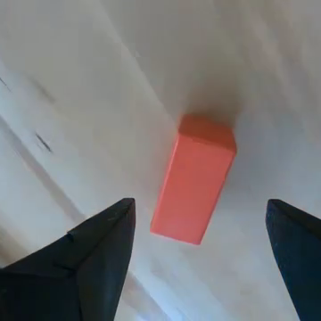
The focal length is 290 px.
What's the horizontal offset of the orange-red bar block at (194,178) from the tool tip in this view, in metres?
left by 0.003 metres

